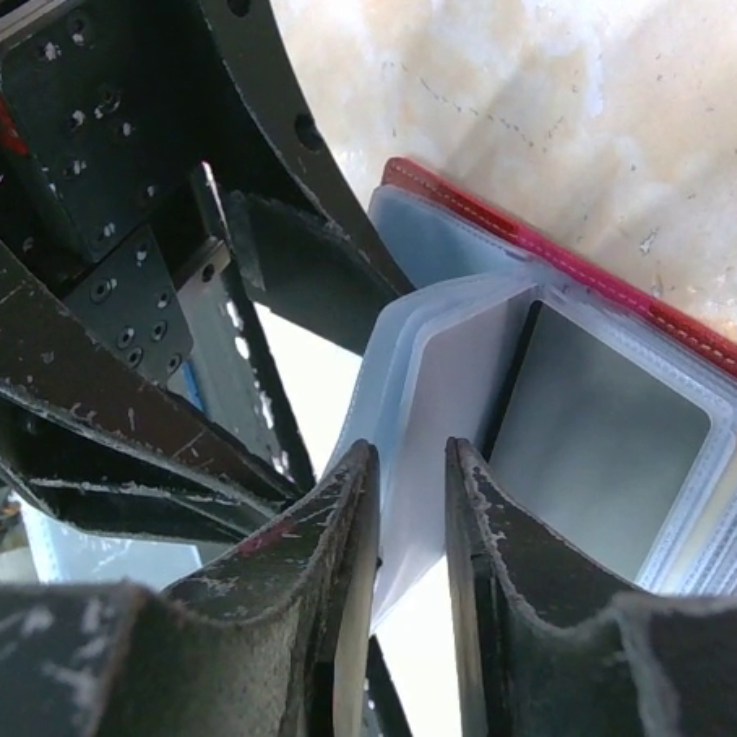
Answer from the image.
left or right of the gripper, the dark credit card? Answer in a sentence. I'd say right.
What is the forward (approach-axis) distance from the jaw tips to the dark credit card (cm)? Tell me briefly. 0.9 centimeters.
